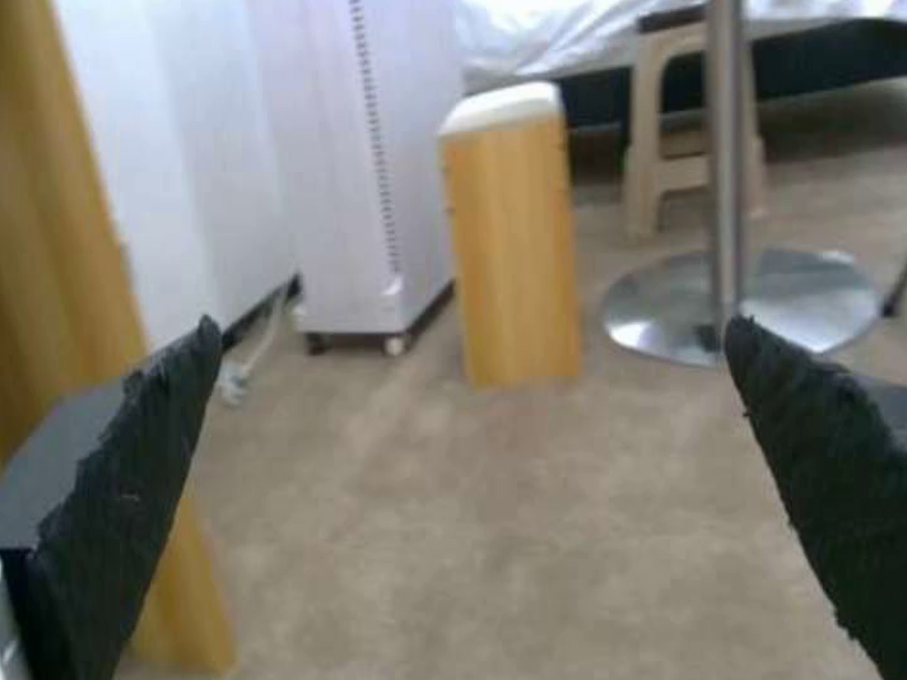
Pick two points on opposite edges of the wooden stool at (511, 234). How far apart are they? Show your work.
True span ~ 21.9 cm
Endpoints: (453, 241), (571, 228)
Span in the image = sqrt((571 - 453)**2 + (241 - 228)**2) = 119 px
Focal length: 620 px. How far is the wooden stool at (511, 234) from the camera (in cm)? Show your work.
Distance from the camera = focal length * true span / span in the image = 620 * 21.9 / 119 = 114.1 cm
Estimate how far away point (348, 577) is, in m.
0.887
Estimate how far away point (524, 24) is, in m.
2.174
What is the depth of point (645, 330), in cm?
126.0
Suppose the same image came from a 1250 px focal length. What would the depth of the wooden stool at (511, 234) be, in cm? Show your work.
Distance from the camera = focal length * true span / span in the image = 1250 * 21.9 / 119 = 230.0 cm
